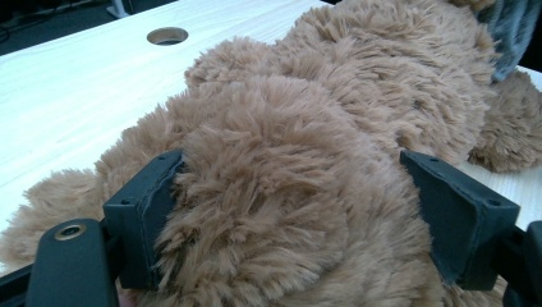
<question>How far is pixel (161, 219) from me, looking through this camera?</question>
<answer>7.2cm</answer>
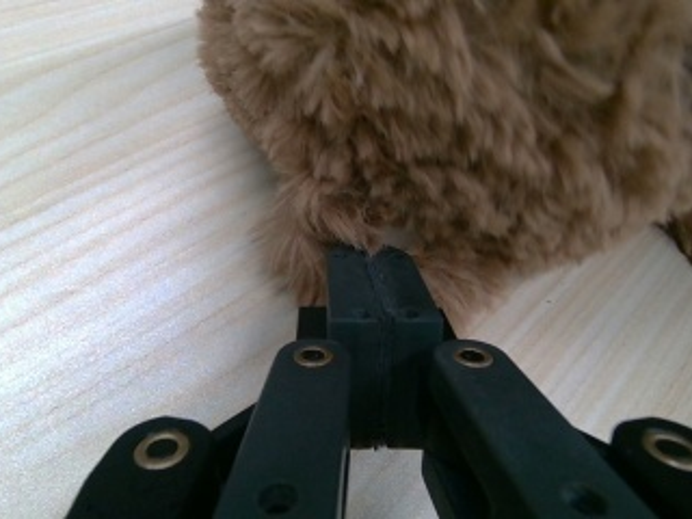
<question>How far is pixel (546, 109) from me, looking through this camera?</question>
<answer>9.9cm</answer>
